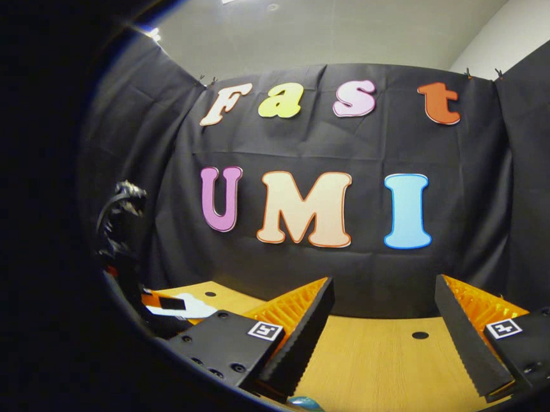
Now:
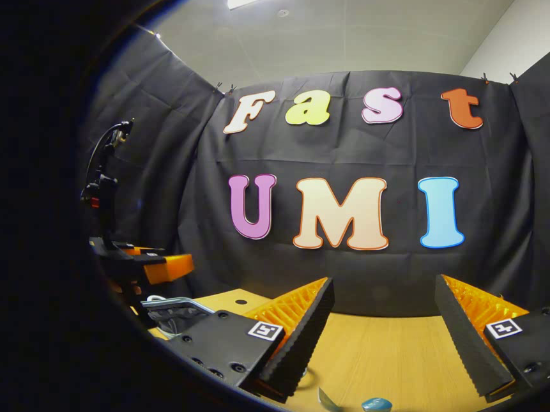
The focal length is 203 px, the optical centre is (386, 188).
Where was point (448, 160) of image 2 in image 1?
[419, 157]
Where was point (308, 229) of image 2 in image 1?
[271, 223]
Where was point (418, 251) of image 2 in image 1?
[382, 251]
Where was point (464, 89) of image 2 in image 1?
[443, 84]
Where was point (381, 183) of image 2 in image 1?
[346, 178]
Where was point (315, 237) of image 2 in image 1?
[278, 232]
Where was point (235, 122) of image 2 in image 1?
[211, 115]
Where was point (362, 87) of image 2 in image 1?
[337, 80]
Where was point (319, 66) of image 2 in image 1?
[306, 59]
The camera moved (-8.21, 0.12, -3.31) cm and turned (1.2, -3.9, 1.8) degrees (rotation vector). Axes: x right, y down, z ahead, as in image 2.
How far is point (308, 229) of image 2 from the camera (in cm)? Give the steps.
Match in image 1: (271, 223)
Lens distortion: too large to triangulate
Depth by eye ≈ 73.0 cm
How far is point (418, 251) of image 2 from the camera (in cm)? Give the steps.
Match in image 1: (382, 251)
Lens distortion: too large to triangulate
Depth by eye ≈ 71.9 cm
